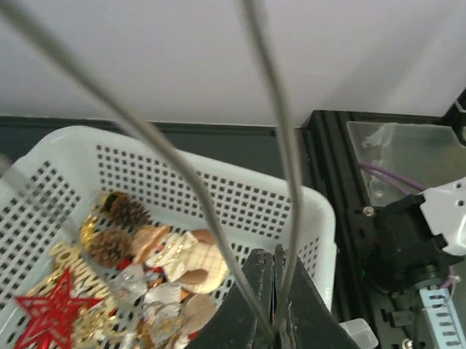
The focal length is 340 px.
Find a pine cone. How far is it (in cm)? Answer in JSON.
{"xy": [111, 244], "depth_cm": 37.7}
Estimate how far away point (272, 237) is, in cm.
44.3
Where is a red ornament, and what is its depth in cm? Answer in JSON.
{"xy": [54, 312], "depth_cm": 34.8}
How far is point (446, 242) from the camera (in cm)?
31.8
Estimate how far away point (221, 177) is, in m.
0.401
